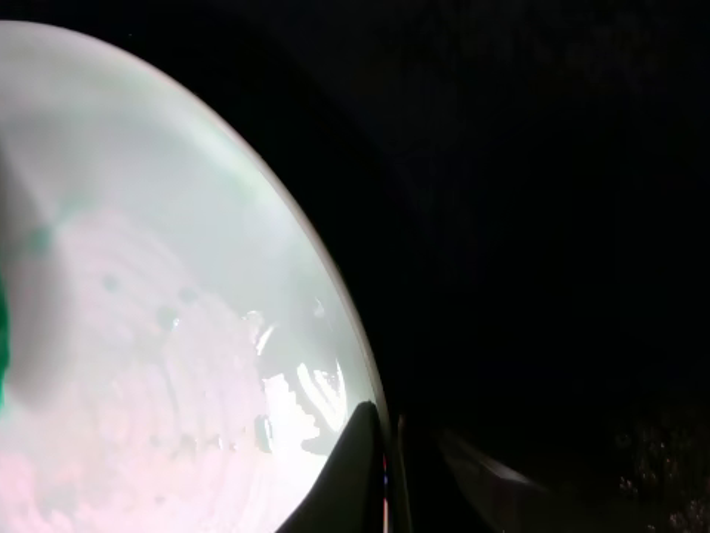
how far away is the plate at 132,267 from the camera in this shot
That's 12.7 centimeters.
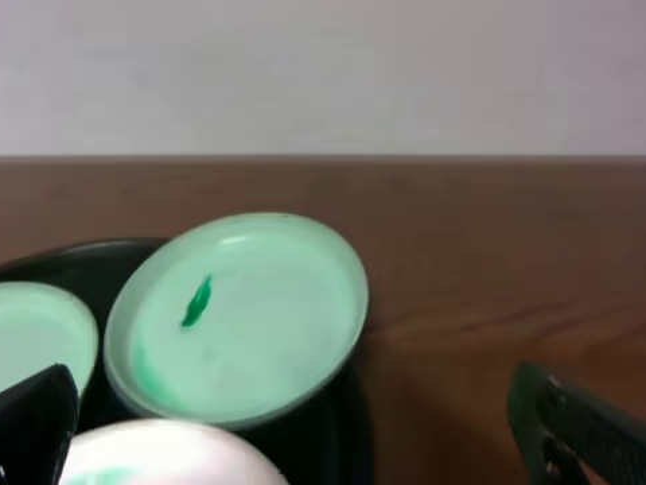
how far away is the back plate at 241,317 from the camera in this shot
That's 32.6 centimeters.
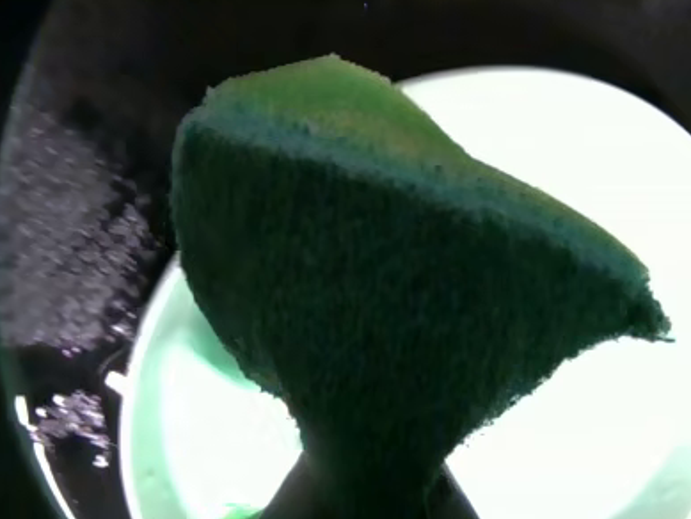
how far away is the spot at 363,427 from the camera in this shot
That's 7.2 centimeters.
